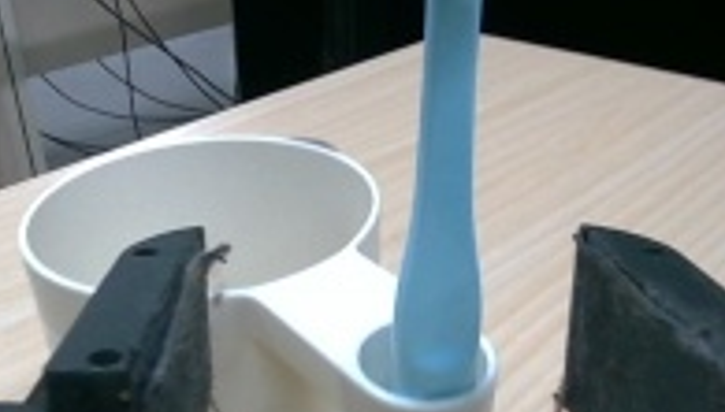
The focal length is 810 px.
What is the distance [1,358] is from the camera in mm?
279

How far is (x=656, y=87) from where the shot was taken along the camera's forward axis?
51.0 centimetres

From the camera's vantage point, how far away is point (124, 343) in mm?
74

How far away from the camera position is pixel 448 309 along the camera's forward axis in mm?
110

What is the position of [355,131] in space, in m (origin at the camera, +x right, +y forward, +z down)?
(-0.005, 0.457, -0.042)

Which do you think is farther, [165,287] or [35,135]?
[35,135]

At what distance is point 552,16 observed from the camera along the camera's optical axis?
1.015 metres

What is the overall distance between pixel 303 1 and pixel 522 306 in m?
1.229

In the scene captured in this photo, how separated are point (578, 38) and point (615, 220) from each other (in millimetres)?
693

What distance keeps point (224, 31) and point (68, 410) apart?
6.669 feet

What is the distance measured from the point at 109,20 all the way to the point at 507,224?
1458 millimetres

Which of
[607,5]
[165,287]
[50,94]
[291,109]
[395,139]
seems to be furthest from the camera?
[50,94]

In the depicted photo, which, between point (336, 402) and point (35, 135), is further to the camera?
point (35, 135)

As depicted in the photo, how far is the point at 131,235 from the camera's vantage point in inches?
7.83

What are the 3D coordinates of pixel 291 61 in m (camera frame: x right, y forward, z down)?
(-0.133, 1.507, -0.269)

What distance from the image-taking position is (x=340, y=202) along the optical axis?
0.624 feet

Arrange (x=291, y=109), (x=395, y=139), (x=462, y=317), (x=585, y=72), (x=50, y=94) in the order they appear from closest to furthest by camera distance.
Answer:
(x=462, y=317) < (x=395, y=139) < (x=291, y=109) < (x=585, y=72) < (x=50, y=94)

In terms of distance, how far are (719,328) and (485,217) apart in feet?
0.938

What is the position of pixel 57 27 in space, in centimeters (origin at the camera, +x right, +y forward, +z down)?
(-60.1, 157.2, -35.1)

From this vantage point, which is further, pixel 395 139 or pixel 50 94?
pixel 50 94

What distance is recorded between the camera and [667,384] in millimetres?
81

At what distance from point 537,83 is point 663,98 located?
0.076m

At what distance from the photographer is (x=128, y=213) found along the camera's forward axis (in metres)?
0.197
